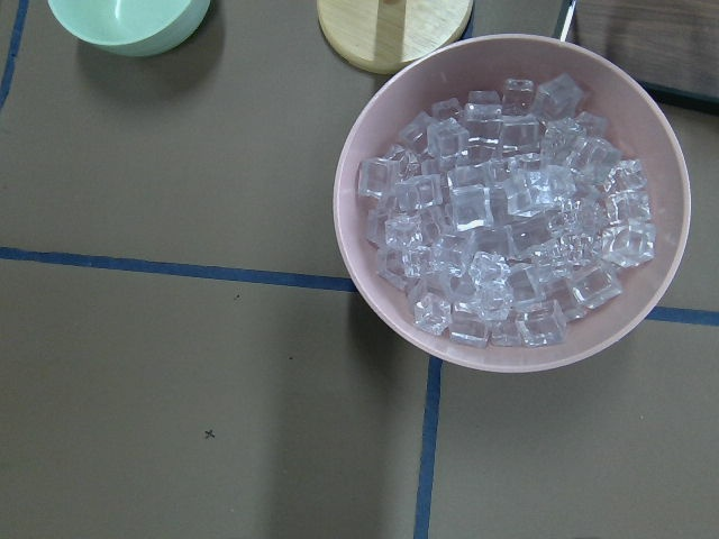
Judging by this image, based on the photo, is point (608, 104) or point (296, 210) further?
point (296, 210)

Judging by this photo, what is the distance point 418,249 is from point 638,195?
0.458ft

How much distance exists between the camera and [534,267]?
1.083ft

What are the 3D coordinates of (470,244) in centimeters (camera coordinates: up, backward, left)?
(1.5, -33.3, -7.0)

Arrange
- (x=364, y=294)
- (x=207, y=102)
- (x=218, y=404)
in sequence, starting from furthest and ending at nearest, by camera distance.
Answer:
(x=207, y=102) > (x=218, y=404) > (x=364, y=294)

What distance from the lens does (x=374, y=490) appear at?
38.1cm

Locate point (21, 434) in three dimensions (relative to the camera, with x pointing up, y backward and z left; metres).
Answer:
(-0.134, -0.418, 0.274)

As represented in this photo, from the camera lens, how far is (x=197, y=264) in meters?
0.421

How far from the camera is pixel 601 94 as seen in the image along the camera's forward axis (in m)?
0.324

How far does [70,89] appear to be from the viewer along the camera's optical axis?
1.498ft

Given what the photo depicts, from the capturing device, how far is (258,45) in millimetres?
441

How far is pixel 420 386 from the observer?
38.8 cm

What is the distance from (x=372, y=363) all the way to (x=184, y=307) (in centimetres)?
15.7

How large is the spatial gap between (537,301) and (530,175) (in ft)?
0.264

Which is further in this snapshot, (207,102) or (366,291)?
(207,102)

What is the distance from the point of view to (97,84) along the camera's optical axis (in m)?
0.454

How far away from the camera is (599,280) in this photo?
1.068 ft

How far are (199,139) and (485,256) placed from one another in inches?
10.22

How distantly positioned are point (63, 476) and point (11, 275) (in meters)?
0.172

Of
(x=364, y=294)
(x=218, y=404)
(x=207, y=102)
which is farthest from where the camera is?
(x=207, y=102)

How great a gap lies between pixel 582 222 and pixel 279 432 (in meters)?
0.263

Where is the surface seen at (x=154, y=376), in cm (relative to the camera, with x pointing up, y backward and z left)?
(-8.6, -41.2, 16.4)

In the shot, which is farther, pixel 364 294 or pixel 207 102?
pixel 207 102
